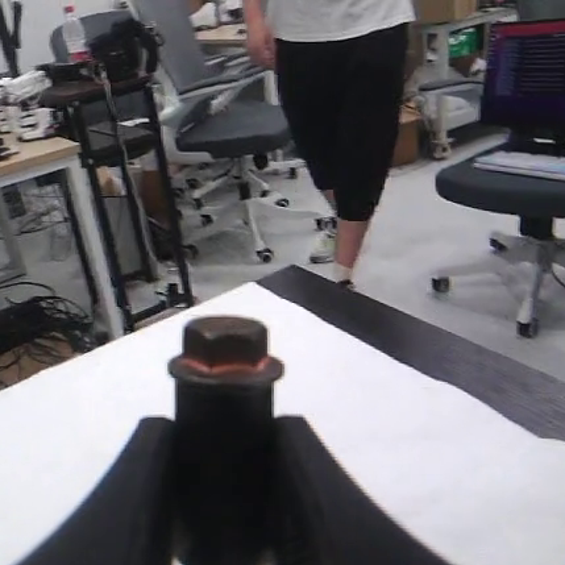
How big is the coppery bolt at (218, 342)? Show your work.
True size ~ 1.4 cm
Endpoints: (183, 342), (268, 342)
Apparent size = 268 - 183 = 85 px
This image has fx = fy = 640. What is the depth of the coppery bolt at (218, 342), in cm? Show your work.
Distance from the camera = focal length * true size / apparent size = 640 * 1.4 / 85 = 10.5 cm
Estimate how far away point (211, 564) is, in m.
0.108
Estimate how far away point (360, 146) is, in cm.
189.7
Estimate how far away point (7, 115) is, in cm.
197.7
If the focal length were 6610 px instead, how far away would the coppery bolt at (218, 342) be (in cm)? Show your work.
Distance from the camera = focal length * true size / apparent size = 6610 * 1.4 / 85 = 108.9 cm
